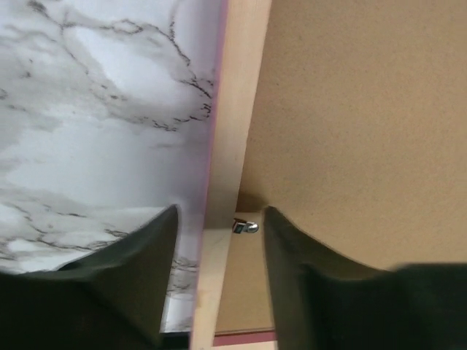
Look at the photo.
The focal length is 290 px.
Give me the depth of the small metal clip. -> 16.4 centimeters
How far left or right of the fingertips is the small metal clip? -> 1.0 centimeters to the right
